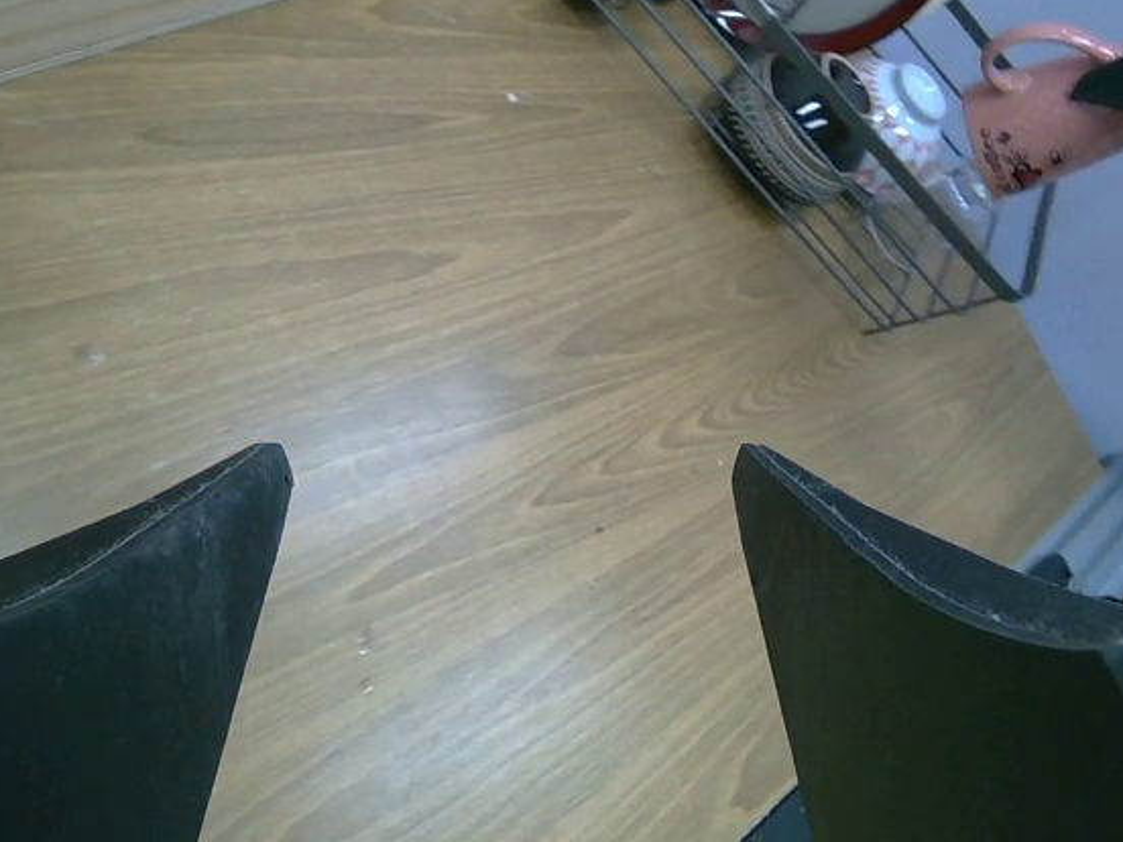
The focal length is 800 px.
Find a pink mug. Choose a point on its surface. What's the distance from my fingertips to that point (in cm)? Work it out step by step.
Where the fingertips would meet: pixel (508, 464), depth ≈ 14.9 cm
Pink mug: pixel (1032, 135), depth ≈ 41.8 cm
Forward = object depth - fingertip depth = 41.8 - 14.9 = 26.9 cm
Right of the fingertips ≈ 26.7 cm
Down from the fingertips ≈ -14.0 cm
Distance = sqrt(forward^2 + right^2 + down^2) = sqrt(26.9^2 + 26.7^2 + (-14.0)^2) = 40.4 cm
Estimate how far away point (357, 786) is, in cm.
29.4
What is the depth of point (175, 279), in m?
0.326
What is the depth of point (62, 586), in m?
0.083
